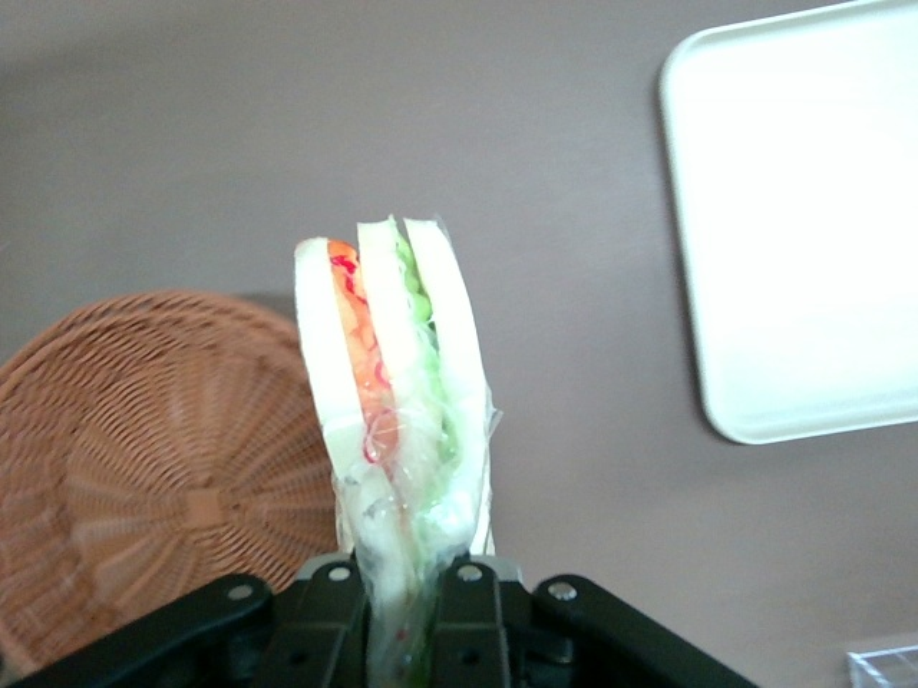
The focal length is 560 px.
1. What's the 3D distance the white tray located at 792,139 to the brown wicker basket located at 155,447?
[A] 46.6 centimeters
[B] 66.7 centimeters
A
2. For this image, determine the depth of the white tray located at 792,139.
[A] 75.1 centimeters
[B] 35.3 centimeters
B
